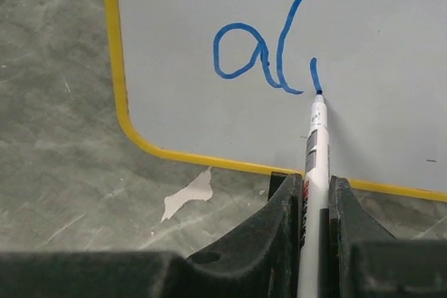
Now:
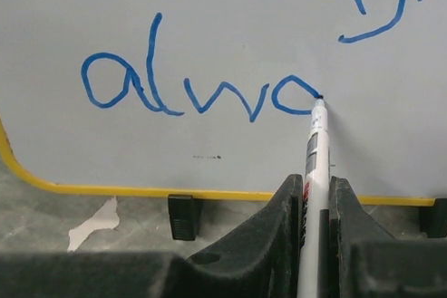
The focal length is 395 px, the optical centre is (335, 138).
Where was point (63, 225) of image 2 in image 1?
[159, 192]
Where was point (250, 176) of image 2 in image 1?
[351, 162]
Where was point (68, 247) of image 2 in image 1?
[163, 215]
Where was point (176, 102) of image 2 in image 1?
[297, 81]
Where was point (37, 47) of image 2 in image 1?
[178, 12]
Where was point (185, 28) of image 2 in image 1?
[326, 8]
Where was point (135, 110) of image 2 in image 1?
[256, 84]
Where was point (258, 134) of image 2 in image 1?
[370, 121]
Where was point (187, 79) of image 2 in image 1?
[314, 58]
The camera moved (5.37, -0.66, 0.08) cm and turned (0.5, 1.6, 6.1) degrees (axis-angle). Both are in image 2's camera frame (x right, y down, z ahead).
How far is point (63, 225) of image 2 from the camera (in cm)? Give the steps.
In image 1: (159, 192)
Lens distortion: small
Without the rotation = (159, 192) rotated by (-0.5, -1.6, -6.1) degrees = (152, 215)
Shift in x = 152 - 63 = 89 px
Pixels from centre = 152 - 335 = -183 px
Depth = (focal length · move right - pixels from centre · move ahead) / shift = (395 · 5.37 - (-183) · 0.08) / 89 = (2121.15 - (-14.64)) / 89 = 2135.79 / 89 = 24.0 cm
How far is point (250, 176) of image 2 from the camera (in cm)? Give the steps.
In image 1: (351, 162)
Lens distortion: small
Without the rotation = (351, 162) rotated by (-0.5, -1.6, -6.1) degrees = (343, 164)
Shift in x = 343 - 250 = 93 px
Pixels from centre = 343 - 335 = 8 px
Depth = (focal length · move right - pixels from centre · move ahead) / shift = (395 · 5.37 - 8 · 0.08) / 93 = (2121.15 - 0.64) / 93 = 2120.51 / 93 = 22.8 cm
